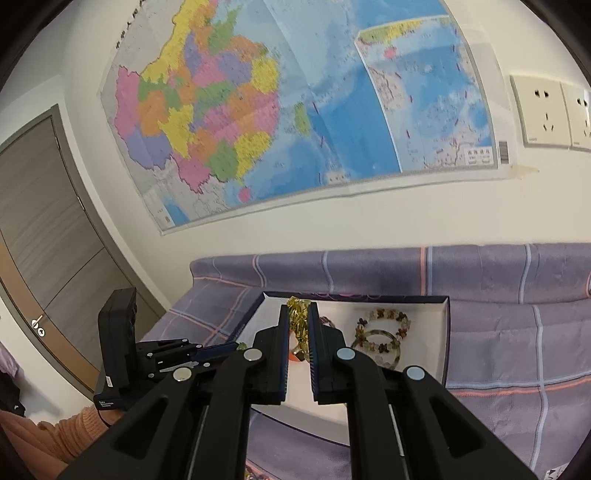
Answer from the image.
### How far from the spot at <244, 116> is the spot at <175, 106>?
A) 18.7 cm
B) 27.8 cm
A

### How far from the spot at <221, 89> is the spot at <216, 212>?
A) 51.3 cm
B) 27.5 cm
B

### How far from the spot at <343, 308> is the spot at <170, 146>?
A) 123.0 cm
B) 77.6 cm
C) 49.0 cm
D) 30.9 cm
C

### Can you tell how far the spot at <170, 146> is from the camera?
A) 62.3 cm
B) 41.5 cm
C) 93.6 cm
B

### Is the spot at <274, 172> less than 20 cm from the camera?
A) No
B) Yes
A

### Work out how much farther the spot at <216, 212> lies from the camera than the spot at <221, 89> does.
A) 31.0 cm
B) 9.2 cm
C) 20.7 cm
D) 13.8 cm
C

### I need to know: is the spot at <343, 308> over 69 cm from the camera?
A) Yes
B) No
B

